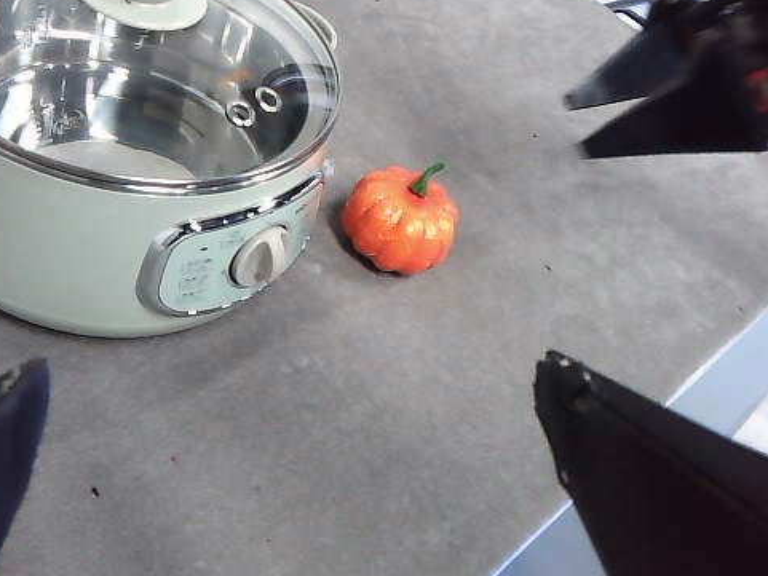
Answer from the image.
In image terms, is the pot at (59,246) left of the end effector? Return JSON.
Answer: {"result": true}
Tell me the along-axis distance from the gripper's tips to the pot. I need it in cm. Return JSON.
Answer: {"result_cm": 21.5}
